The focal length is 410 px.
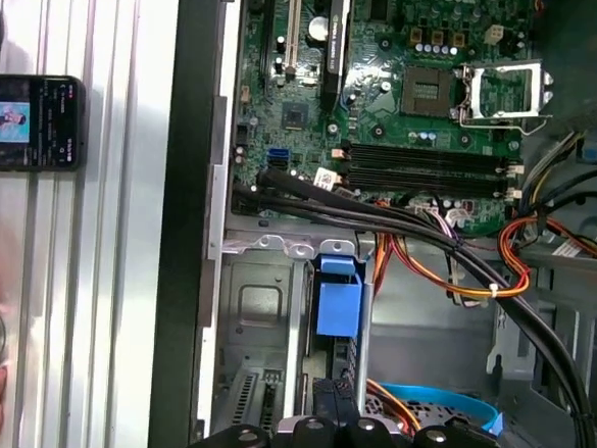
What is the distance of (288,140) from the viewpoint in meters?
0.341

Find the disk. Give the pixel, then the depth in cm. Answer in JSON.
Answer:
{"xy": [340, 297], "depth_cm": 20.1}

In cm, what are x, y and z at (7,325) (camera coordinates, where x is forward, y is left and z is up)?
(35.5, 25.5, -8.9)

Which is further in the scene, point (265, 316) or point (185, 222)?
point (265, 316)

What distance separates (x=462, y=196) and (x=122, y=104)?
30.4 centimetres

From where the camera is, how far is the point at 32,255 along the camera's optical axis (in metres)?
0.355

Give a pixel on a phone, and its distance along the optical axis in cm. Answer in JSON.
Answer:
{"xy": [32, 121], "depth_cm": 34.3}

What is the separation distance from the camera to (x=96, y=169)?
1.170 ft

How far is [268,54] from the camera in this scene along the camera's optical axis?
336 millimetres

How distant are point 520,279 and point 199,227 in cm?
21.6

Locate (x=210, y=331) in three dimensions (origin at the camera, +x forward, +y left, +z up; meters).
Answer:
(0.190, 0.041, -0.051)

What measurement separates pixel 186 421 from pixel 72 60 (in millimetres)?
324

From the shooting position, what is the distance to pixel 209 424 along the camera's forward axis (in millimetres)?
190

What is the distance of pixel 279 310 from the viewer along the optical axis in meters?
0.354

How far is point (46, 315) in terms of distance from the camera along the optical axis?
35.5cm

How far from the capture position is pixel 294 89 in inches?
13.43

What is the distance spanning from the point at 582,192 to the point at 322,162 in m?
0.234

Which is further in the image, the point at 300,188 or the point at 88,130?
the point at 88,130

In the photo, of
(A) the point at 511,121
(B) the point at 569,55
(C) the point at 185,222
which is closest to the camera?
(C) the point at 185,222
